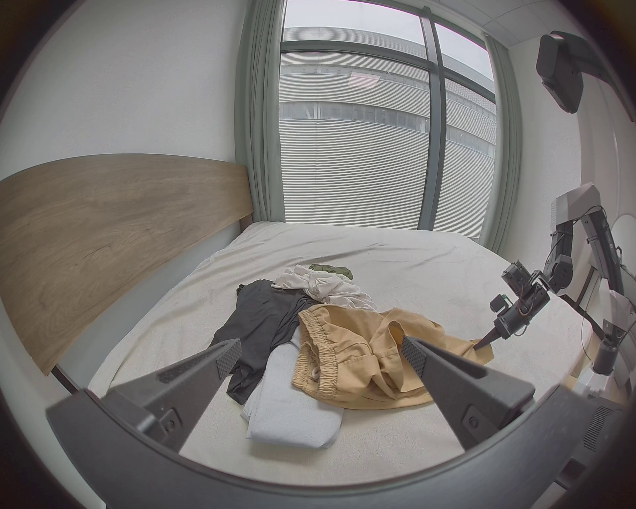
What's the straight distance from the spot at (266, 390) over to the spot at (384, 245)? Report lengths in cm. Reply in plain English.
Straight-line distance, the spot at (266, 390) to the spot at (384, 245): 93.3 cm.
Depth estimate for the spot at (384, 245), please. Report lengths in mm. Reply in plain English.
The z-distance from the camera to the spot at (384, 245) is 982 mm.
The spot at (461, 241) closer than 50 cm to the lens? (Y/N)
N
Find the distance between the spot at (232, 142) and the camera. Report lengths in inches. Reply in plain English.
In camera coordinates, the spot at (232, 142) has a depth of 43.2 in.
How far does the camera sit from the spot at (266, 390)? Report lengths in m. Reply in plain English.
From where the picture was taken, the spot at (266, 390) is about 0.244 m away.
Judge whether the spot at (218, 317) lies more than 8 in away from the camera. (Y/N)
Y
